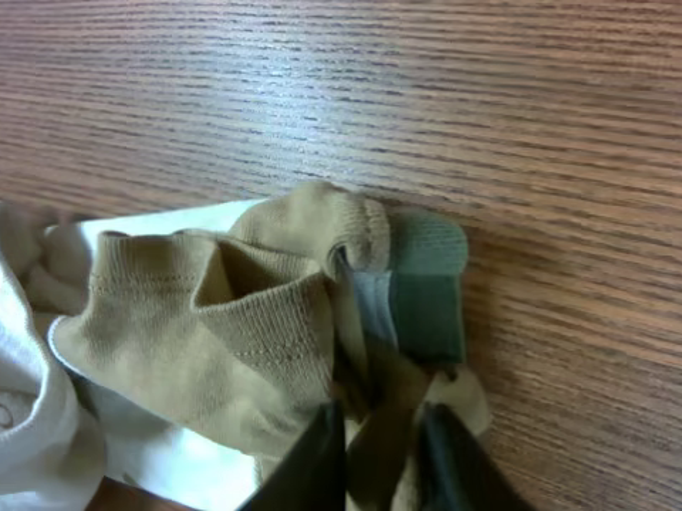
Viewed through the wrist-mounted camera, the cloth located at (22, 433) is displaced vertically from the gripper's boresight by 1.0in down.
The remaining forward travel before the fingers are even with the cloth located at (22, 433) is 0.8in.
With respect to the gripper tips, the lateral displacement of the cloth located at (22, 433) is 4.0in left.
